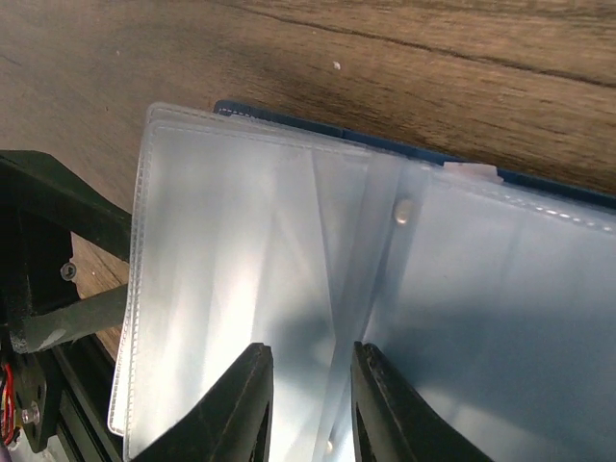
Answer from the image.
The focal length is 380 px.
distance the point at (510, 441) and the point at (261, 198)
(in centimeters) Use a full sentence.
The straight-line distance between the point at (510, 441) and the point at (261, 198) is 8 cm.
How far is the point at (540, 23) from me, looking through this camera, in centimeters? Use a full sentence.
Seen from the camera, the point at (540, 23) lies at a depth of 8 cm.
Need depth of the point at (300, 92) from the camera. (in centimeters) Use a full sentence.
The photo places the point at (300, 92) at a depth of 11 cm.
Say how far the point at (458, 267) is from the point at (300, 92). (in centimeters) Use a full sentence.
The actual distance between the point at (458, 267) and the point at (300, 92) is close to 7 cm.
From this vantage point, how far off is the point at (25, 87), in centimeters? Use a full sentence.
The distance from the camera to the point at (25, 87) is 28 cm.
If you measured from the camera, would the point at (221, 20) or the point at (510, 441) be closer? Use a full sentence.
Weighing the point at (221, 20) against the point at (510, 441) for camera distance, the nearer is the point at (510, 441).
